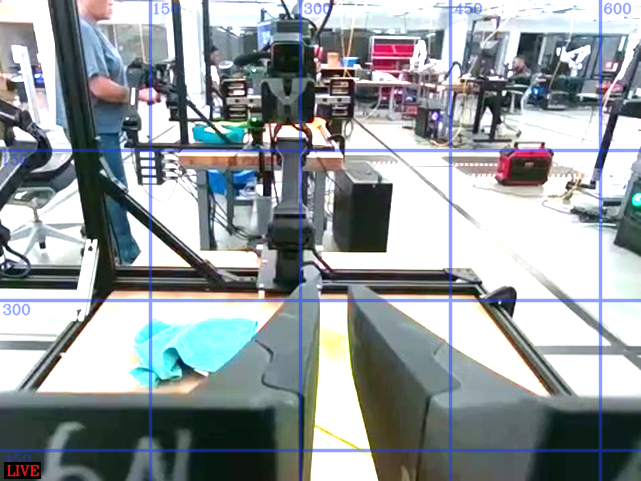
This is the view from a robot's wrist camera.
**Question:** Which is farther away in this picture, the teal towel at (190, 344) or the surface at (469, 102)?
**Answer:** the surface at (469, 102)

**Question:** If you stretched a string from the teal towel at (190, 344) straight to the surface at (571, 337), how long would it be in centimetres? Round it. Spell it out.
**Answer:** two hundred twenty-five centimetres

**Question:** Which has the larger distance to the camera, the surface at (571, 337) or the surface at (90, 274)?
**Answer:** the surface at (571, 337)

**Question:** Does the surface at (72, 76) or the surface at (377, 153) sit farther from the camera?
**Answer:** the surface at (377, 153)

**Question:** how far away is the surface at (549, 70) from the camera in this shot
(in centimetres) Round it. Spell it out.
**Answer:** five hundred forty-one centimetres

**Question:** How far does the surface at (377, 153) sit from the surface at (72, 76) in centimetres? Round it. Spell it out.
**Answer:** four hundred seventy-five centimetres

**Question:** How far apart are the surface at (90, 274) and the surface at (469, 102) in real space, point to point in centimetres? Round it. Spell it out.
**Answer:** five hundred sixty-seven centimetres

